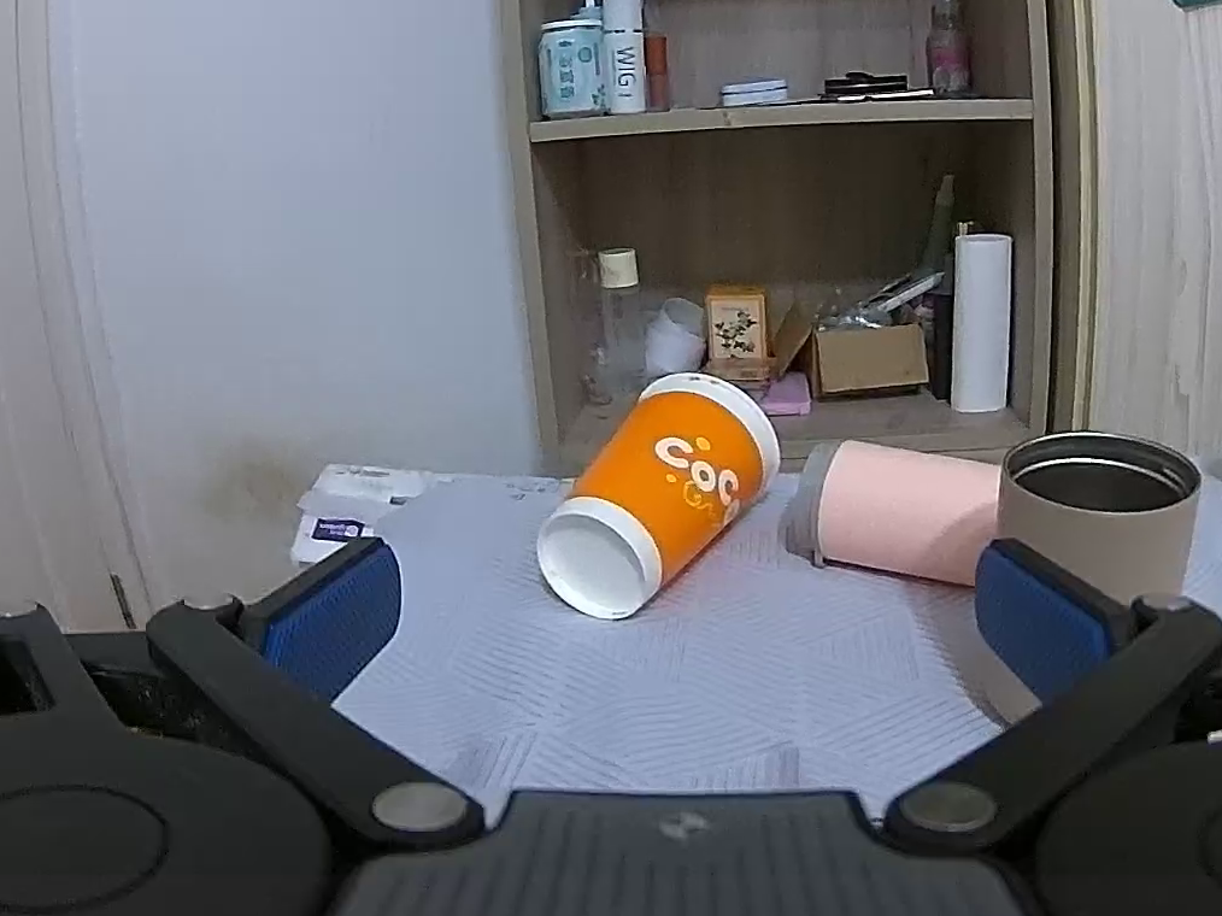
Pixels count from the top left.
<question>Looking at this photo, which side of the brown cup at pixel (x=1132, y=526) holds the orange cup at pixel (x=697, y=448), left or right?</question>
<answer>left</answer>
<question>Is there more horizontal room between the brown cup at pixel (x=1132, y=526) and the right edge of the photo than between it and the left edge?</question>
<answer>no</answer>
<question>Would a depth camera at this viewpoint give the brown cup at pixel (x=1132, y=526) a greater depth reading than the orange cup at pixel (x=697, y=448)?</question>
<answer>no</answer>
<question>Suppose a laser rangefinder on the camera measures both. Which reflection returns later, the brown cup at pixel (x=1132, y=526) or the orange cup at pixel (x=697, y=448)?</question>
<answer>the orange cup</answer>
